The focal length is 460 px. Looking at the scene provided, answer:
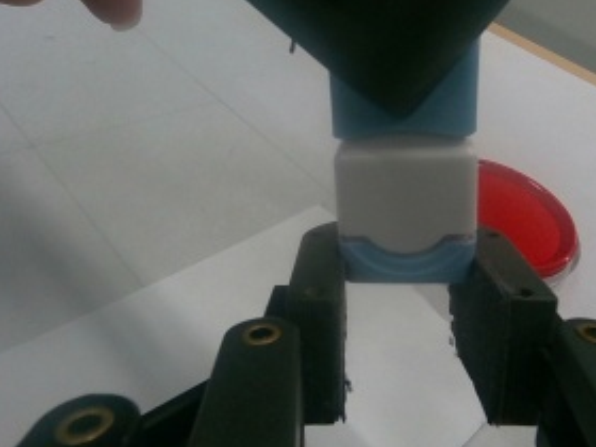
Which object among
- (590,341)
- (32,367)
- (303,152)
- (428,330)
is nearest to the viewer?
(590,341)

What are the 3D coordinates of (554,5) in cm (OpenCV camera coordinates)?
(83.2, -71.3, 141.8)

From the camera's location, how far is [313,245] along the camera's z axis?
0.307 feet

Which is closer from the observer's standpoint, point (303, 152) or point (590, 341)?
point (590, 341)

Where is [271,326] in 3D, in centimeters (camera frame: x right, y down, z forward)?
(-0.4, 1.6, 7.1)

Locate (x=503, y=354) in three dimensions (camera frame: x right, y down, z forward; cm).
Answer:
(3.3, 2.1, 7.0)

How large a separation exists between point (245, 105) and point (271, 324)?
0.670 ft

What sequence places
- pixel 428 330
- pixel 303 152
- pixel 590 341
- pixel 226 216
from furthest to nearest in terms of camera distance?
pixel 303 152
pixel 226 216
pixel 428 330
pixel 590 341

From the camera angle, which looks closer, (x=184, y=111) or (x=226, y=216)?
(x=226, y=216)

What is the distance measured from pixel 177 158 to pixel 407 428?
0.492 ft

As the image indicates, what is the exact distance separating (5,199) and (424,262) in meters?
0.170

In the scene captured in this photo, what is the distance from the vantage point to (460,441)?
0.443ft

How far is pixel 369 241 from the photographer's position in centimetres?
8.2

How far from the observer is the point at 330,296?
73 mm

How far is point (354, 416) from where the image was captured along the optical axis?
5.43 inches

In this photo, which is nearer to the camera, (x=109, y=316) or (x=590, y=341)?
(x=590, y=341)

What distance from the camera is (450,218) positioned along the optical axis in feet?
0.254

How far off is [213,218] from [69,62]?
0.140m

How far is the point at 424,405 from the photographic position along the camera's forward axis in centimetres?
14.2

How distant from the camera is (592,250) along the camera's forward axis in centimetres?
20.8

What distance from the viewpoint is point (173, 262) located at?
0.570 feet

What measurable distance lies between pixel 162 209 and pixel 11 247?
0.051 meters
